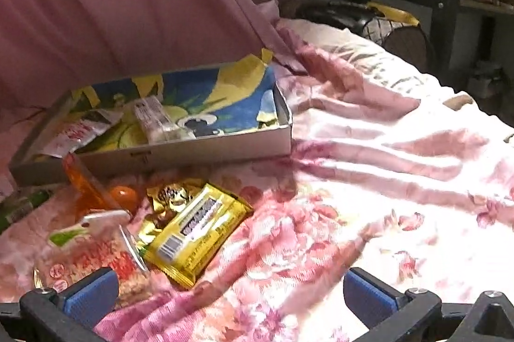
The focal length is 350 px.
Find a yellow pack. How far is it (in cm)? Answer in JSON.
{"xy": [181, 251], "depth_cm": 30.3}
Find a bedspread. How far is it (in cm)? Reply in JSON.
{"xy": [390, 183], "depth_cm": 36.3}
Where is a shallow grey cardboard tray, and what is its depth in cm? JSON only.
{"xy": [266, 142], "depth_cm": 37.4}
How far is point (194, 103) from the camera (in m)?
0.53
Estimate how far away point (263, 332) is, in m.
0.24
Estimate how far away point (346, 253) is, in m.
0.29
